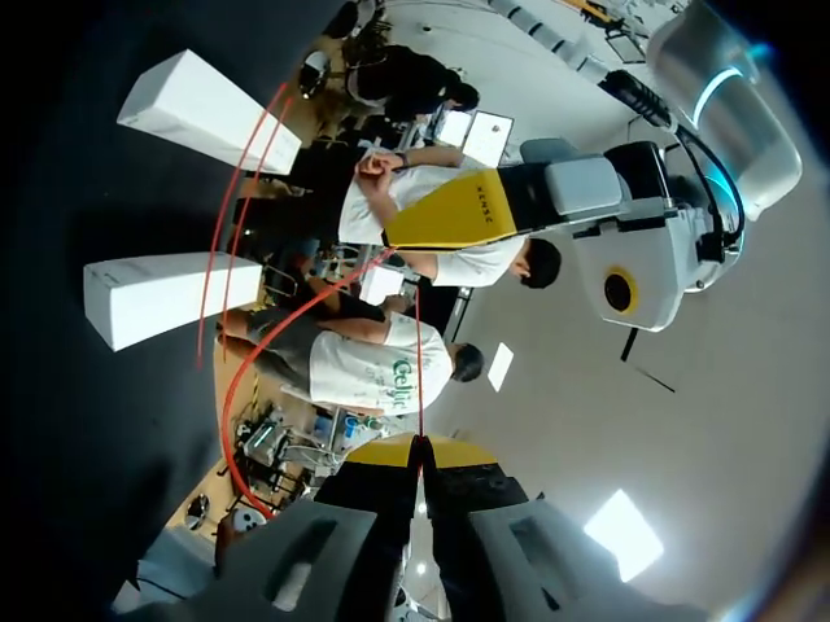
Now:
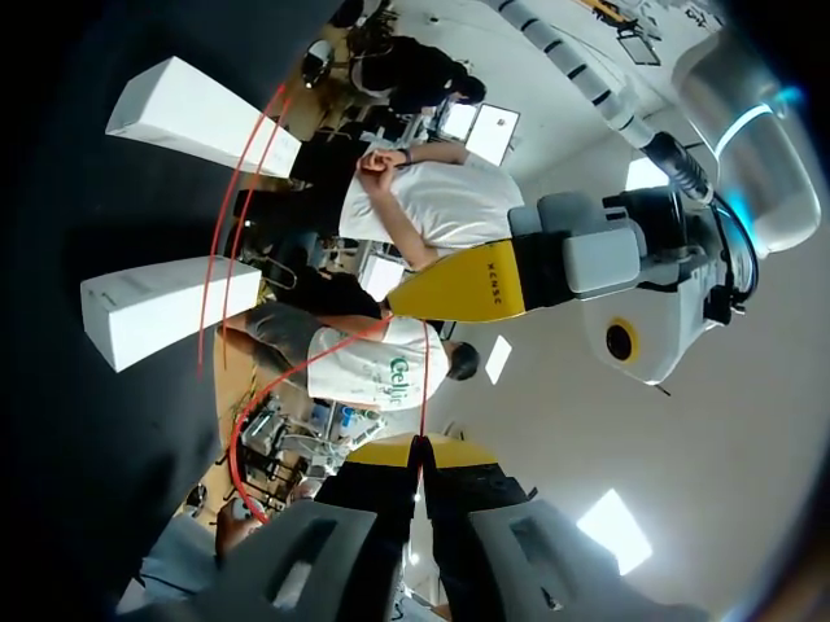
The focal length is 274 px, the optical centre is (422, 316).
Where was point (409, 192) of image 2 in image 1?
[406, 195]
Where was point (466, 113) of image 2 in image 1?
[461, 121]
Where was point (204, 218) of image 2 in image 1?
[207, 213]
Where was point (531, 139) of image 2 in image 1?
hidden
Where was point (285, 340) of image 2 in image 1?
[287, 345]
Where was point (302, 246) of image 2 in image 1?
[303, 253]
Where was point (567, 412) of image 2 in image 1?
[571, 415]
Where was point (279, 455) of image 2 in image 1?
[282, 466]
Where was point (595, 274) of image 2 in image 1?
[579, 197]
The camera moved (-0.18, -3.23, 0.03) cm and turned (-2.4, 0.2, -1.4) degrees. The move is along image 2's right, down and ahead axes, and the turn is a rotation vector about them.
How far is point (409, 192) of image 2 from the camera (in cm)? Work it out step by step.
Same point in image 1: (406, 195)
Lens distortion: too large to triangulate
Depth by eye ≈ 79.1 cm
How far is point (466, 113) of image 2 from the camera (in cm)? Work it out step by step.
Same point in image 1: (461, 121)
Lens distortion: too large to triangulate
Depth by eye ≈ 191.2 cm
